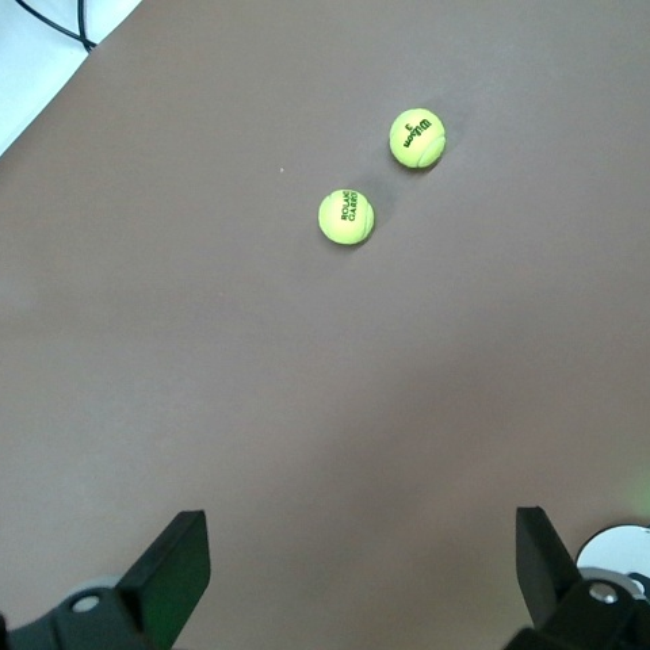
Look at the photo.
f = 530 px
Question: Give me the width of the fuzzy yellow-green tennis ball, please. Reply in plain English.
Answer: roughly 68 mm

